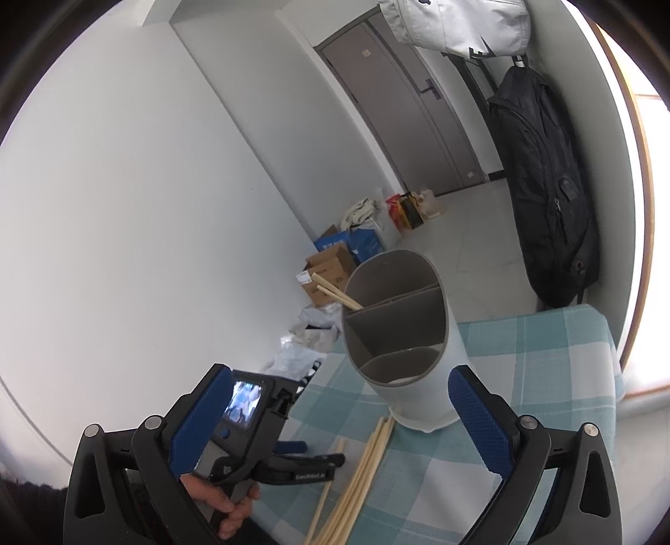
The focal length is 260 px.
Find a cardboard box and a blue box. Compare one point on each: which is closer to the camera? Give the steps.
Cardboard box: at (333, 263), depth ~ 119.6 cm
Blue box: at (364, 245), depth ~ 142.0 cm
Comparison: 119.6 < 142.0
Answer: cardboard box
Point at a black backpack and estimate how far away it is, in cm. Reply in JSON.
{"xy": [552, 205], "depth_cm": 28.3}
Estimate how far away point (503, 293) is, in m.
0.883
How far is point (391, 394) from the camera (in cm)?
21.9
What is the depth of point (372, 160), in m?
2.211
